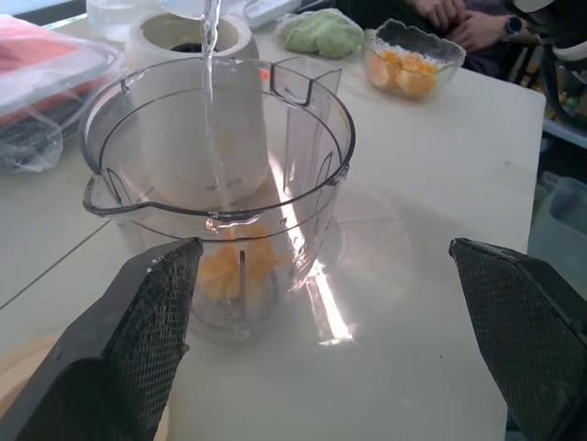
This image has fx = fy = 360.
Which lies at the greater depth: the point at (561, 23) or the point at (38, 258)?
the point at (38, 258)
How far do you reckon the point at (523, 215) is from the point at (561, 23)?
0.227 meters
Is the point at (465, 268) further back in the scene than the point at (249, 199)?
no
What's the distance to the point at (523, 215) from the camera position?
0.425 meters
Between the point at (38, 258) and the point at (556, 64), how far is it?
0.475 meters
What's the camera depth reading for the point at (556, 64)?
0.300 meters
